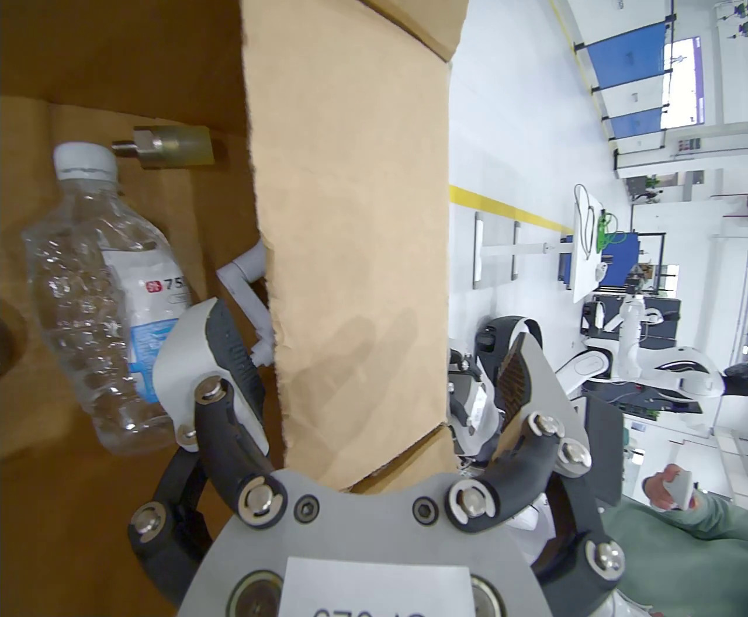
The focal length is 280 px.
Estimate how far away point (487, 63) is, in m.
1.787
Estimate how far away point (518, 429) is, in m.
0.081
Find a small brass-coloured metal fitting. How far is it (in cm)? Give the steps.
Pixel: (170, 146)
Edge pixels: (162, 125), (163, 168)
Apparent span = √((163 − 162)² + (168 − 125)²) = 43 px
Real span ≈ 2.7 cm
Distance = focal length × real span ÷ apparent span = 280 × 2.7 ÷ 43 = 17.6 cm
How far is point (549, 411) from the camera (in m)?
0.085
